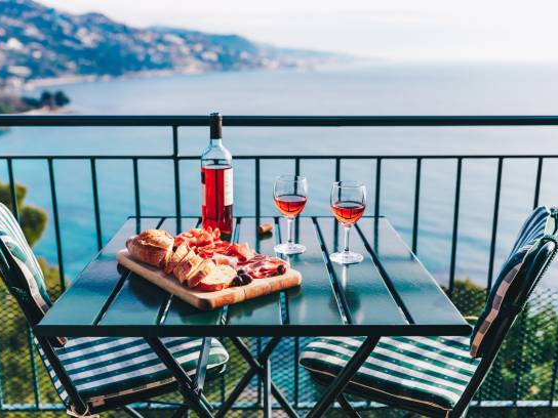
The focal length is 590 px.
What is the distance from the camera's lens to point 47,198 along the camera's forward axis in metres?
50.0

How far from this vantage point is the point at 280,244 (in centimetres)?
198

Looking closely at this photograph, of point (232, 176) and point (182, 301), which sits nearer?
point (182, 301)

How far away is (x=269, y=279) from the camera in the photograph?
1.53m

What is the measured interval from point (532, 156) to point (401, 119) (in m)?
0.60

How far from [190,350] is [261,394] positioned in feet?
3.16

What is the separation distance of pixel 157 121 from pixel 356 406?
1614mm

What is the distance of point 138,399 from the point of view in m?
1.86

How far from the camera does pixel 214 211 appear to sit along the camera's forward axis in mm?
1979

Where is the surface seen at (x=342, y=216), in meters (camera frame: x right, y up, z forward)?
(0.19, -0.02, 1.82)

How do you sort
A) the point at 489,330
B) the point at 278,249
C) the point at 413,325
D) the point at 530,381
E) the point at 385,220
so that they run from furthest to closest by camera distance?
the point at 530,381 → the point at 385,220 → the point at 278,249 → the point at 489,330 → the point at 413,325

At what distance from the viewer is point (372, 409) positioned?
270cm

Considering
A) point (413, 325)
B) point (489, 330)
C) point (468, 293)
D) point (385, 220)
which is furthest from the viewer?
point (468, 293)

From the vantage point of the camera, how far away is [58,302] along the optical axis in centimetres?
147

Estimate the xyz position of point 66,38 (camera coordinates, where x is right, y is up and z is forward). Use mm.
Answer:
(-18222, 14620, 50625)

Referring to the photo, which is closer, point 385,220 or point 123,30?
point 385,220

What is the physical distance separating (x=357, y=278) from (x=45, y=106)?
47.5 m

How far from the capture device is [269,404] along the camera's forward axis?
2131 mm

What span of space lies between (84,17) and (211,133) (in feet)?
192

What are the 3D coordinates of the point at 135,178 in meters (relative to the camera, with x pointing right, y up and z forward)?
(-0.63, 0.13, 2.60)

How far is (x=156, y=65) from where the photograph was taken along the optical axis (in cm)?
5406

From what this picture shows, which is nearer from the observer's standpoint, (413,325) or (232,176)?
(413,325)

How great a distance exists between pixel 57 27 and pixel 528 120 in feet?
183
